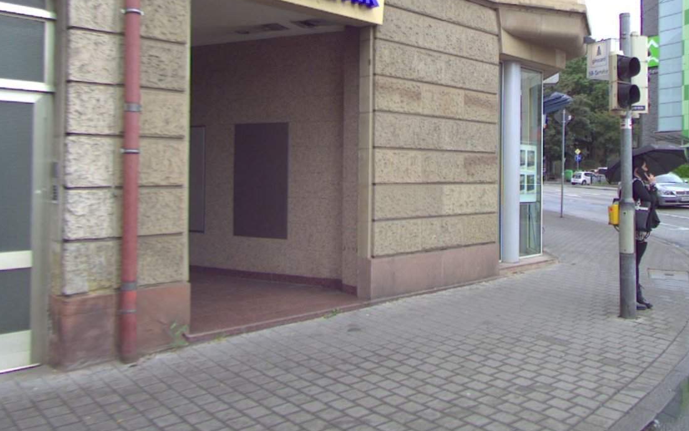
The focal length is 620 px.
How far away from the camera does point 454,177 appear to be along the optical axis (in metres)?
7.62

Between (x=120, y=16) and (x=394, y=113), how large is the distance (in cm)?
313

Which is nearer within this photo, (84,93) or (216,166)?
(84,93)

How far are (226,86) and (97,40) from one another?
11.3 feet

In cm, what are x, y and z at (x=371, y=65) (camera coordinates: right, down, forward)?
(30, -159, 671)

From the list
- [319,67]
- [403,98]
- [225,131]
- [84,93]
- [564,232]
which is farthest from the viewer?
[564,232]

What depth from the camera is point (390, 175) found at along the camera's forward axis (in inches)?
271

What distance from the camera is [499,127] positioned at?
8.83 metres

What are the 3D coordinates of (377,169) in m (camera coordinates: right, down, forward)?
(0.37, -0.48, 6.77)

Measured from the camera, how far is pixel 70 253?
4727mm

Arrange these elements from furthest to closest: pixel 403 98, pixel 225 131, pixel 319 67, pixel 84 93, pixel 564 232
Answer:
pixel 564 232 → pixel 225 131 → pixel 319 67 → pixel 403 98 → pixel 84 93

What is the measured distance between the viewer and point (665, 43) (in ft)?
182

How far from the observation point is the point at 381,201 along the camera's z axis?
681 centimetres

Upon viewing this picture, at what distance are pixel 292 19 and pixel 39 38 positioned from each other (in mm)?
2932

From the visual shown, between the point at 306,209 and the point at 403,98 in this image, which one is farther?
the point at 306,209

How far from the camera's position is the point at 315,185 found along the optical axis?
758 cm

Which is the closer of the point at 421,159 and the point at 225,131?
the point at 421,159

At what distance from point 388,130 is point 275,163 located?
1.68 m

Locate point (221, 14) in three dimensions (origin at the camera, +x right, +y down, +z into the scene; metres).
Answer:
(-1.36, -2.14, 6.76)

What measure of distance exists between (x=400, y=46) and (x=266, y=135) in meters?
2.08

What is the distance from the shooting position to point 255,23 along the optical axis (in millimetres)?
7173

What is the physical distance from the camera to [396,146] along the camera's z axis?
695 centimetres

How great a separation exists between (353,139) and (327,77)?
94 cm
